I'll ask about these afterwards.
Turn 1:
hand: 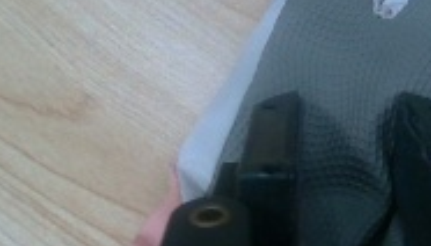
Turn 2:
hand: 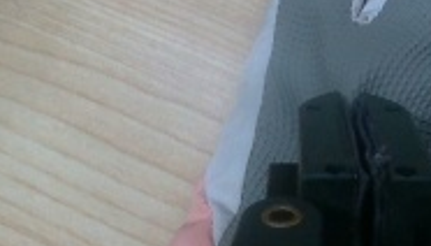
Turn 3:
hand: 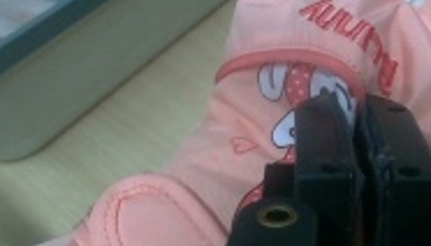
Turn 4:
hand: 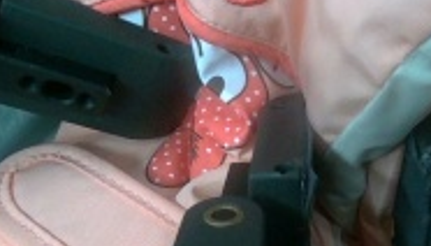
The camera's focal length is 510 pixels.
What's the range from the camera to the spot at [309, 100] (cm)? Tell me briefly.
It's roughly 8.6 centimetres from the lens.
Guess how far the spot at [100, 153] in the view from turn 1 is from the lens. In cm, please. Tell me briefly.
It's roughly 13.1 centimetres from the lens.
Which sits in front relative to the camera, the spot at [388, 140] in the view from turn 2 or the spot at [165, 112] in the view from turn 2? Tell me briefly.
Looks like the spot at [388, 140] in the view from turn 2.
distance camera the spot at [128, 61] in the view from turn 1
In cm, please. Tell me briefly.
The spot at [128, 61] in the view from turn 1 sits about 14.0 centimetres away.
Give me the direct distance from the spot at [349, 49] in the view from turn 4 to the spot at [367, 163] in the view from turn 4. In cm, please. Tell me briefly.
That's roughly 2.2 centimetres.
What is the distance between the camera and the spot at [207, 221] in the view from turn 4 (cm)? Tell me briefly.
It's roughly 6.7 centimetres from the lens.
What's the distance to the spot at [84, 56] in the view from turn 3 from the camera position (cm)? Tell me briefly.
It's about 31.8 centimetres away.
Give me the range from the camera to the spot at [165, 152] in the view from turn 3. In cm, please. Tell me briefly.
32.6 centimetres, roughly.
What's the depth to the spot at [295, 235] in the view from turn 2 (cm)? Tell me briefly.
The camera is 6.5 centimetres from the spot at [295, 235] in the view from turn 2.
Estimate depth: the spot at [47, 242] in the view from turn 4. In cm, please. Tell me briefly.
10.3 centimetres from the camera.
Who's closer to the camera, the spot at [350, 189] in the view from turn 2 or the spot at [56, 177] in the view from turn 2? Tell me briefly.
It's the spot at [350, 189] in the view from turn 2.
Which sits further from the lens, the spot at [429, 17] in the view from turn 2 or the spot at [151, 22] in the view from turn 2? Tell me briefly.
It would be the spot at [151, 22] in the view from turn 2.
